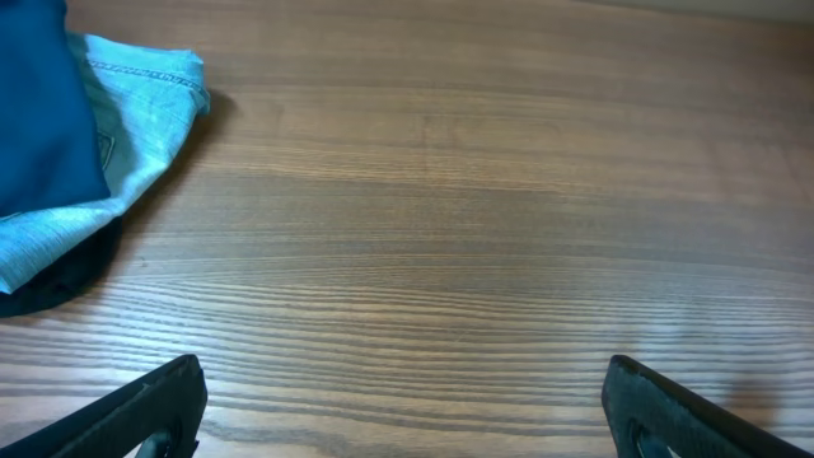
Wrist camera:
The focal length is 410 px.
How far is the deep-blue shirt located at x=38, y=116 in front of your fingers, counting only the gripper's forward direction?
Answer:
25.8 centimeters
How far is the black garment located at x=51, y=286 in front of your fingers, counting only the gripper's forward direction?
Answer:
20.0 centimeters
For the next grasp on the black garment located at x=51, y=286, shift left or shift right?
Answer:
left
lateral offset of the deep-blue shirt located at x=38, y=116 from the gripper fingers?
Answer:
left 29.2 centimeters
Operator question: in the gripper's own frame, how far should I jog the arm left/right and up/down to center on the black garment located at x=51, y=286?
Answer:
left 28.3 centimeters, down 11.1 centimeters
